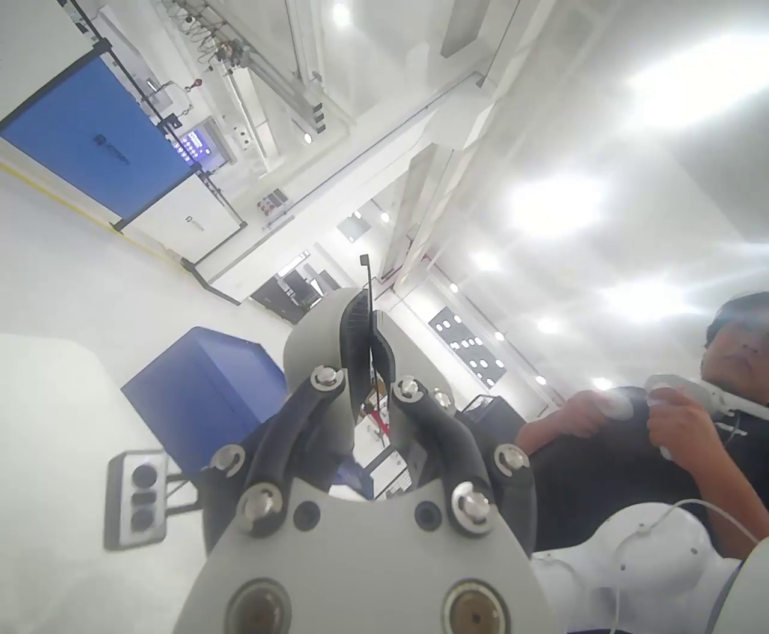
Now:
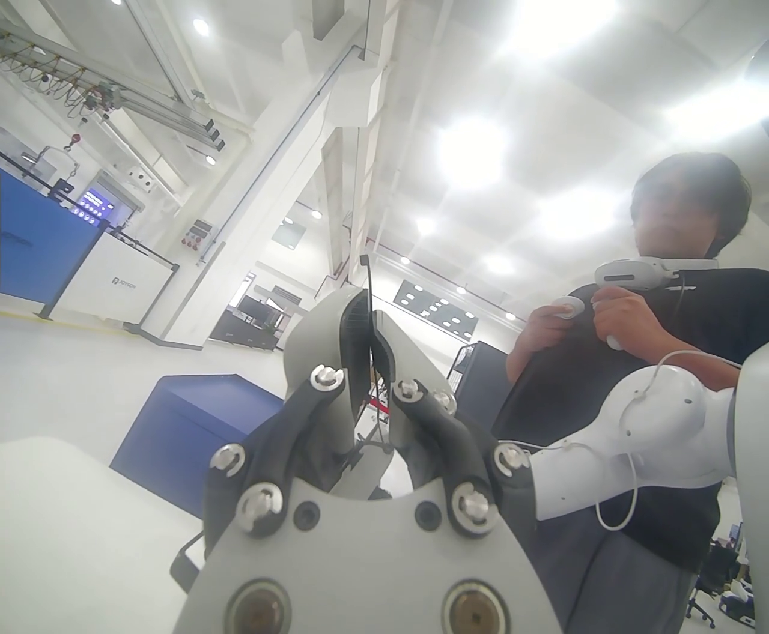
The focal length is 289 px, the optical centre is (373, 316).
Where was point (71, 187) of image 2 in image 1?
[179, 124]
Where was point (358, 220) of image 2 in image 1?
[422, 235]
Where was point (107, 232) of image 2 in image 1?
[196, 173]
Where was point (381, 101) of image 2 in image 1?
[484, 130]
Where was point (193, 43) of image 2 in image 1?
[328, 28]
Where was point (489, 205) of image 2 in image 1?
[558, 263]
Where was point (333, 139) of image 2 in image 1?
[425, 153]
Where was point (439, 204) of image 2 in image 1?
[507, 245]
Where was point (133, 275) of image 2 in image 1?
[205, 219]
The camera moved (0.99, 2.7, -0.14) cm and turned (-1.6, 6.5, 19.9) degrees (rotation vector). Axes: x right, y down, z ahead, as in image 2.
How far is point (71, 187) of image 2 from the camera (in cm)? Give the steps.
Match in image 1: (179, 124)
Lens distortion: too large to triangulate
Estimated depth ≈ 337.2 cm
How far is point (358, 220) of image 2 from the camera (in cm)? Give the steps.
Match in image 1: (422, 235)
Lens distortion: small
Without the rotation = (422, 235) rotated by (1.6, -6.5, -19.9) degrees = (358, 221)
Parallax in y = 221 - 220 = 1 px, too small to triangulate
Estimated depth ≈ 868.5 cm
